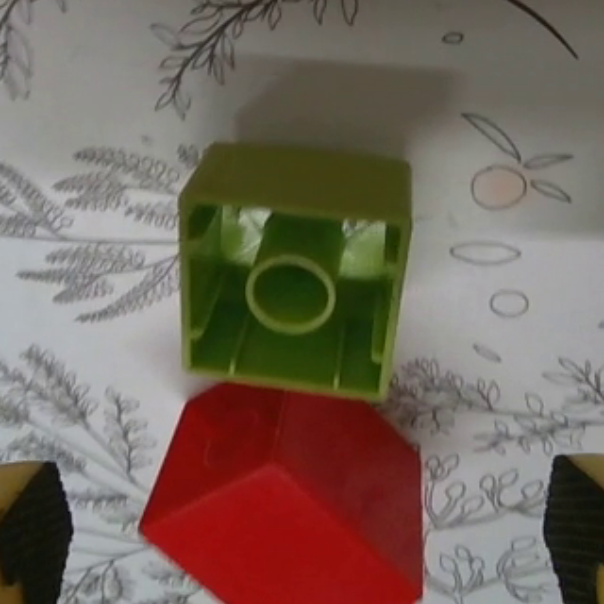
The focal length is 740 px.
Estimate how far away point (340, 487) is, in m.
0.120
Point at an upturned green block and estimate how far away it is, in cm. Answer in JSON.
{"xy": [295, 265], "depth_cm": 11.3}
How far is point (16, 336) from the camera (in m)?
0.147
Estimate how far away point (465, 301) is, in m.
0.129
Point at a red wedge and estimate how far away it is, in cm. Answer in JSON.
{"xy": [291, 512], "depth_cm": 11.5}
